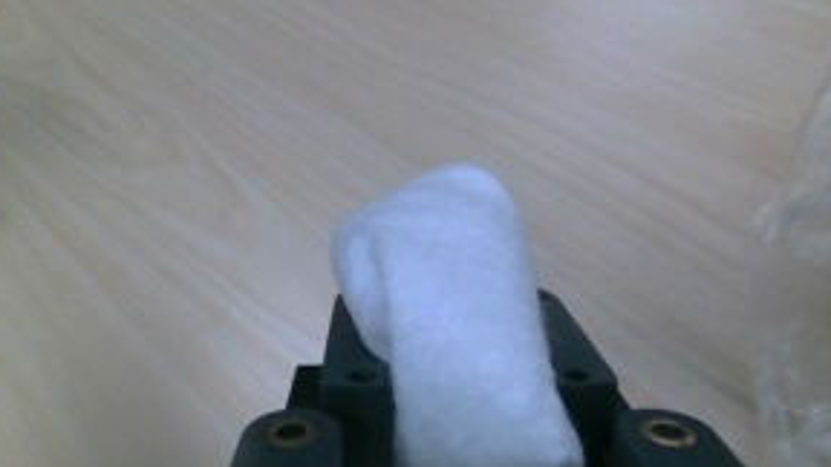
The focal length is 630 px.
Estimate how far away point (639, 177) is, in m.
0.25
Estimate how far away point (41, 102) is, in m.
0.33
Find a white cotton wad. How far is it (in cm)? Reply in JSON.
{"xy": [434, 278], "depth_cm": 8.9}
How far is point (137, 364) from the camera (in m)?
0.23
